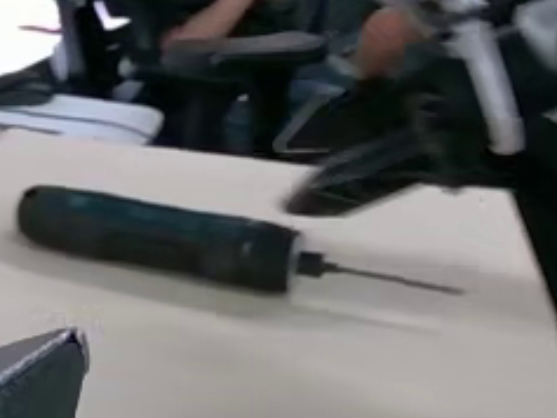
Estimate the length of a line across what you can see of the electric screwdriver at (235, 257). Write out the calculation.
True size ≈ 3.8 cm
Edge pixels: (230, 284), (243, 220)
Size in the image = √((243 − 230)² + (284 − 220)²) = 65 px
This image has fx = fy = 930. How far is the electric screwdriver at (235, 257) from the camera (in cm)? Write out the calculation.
Distance = focal length × true size / size in the image = 930 × 3.8 / 65 = 54.4 cm
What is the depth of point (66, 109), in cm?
118.0
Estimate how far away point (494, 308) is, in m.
0.545
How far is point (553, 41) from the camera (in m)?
0.416
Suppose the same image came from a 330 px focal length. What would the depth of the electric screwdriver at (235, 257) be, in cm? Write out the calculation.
Distance = focal length × true size / size in the image = 330 × 3.8 / 65 = 19.3 cm
